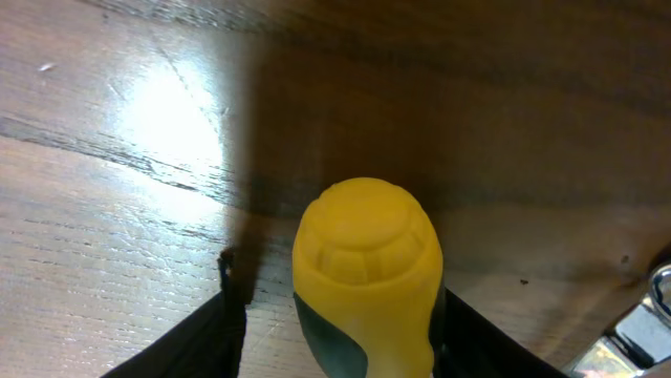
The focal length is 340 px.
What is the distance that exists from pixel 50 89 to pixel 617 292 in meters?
0.14

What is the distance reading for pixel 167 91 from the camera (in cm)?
6.2

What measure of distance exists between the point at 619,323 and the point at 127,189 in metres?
0.13

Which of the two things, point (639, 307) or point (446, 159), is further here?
point (639, 307)

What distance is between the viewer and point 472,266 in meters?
0.09

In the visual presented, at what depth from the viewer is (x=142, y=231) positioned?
8.3 centimetres

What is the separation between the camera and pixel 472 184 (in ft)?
0.24

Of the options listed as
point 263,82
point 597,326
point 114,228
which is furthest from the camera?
point 597,326

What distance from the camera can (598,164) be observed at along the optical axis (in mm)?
70

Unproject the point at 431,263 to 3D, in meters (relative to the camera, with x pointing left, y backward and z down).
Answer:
(-0.017, -0.057, 0.013)

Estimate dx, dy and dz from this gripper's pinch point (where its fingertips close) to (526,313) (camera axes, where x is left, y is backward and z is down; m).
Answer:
(-0.058, -0.006, 0.003)

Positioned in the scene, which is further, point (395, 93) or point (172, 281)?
point (172, 281)

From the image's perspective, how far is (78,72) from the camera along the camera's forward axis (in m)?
0.06

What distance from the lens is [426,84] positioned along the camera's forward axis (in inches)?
2.38

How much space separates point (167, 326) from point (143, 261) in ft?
0.10

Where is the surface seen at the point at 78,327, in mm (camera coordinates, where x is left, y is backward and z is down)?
(82, -108, 45)

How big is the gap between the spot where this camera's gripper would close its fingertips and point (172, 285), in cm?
4.5

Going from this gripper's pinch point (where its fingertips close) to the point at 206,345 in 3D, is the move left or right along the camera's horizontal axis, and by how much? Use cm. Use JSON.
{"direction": "left", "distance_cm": 2.5}

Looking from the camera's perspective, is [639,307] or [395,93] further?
[639,307]

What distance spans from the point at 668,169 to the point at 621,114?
0.065 feet

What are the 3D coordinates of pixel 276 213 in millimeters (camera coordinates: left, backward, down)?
(13, -79, 6)

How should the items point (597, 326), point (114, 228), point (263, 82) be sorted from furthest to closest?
point (597, 326) → point (114, 228) → point (263, 82)

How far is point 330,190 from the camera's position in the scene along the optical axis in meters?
0.06

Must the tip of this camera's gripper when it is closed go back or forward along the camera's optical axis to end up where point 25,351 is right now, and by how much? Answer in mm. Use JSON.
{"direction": "forward", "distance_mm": 23}

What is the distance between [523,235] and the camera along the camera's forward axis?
0.08 m
